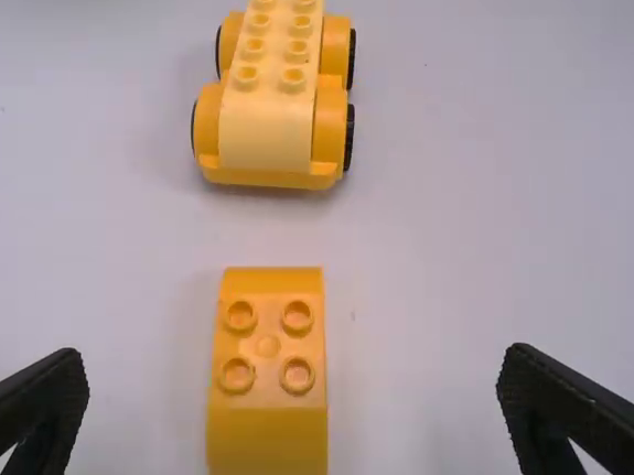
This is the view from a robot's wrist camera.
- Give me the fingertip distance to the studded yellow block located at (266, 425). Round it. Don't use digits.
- two centimetres
